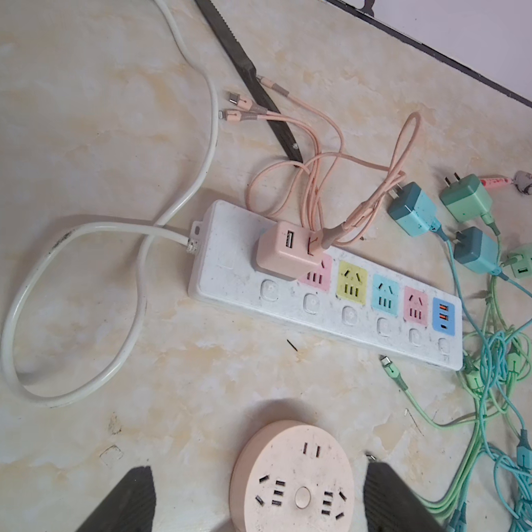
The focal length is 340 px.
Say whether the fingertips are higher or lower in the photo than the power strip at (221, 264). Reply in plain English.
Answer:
In the photo, the fingertips appear lower than the power strip at (221, 264).
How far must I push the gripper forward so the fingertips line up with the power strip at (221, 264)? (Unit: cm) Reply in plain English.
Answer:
The forward distance from the fingertips along the tool axis to the power strip at (221, 264) is 18.9 centimetres.
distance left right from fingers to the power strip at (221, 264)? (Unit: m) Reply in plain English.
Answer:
Measured left/right from the fingertips, the power strip at (221, 264) sits 0.026 metres to the left.
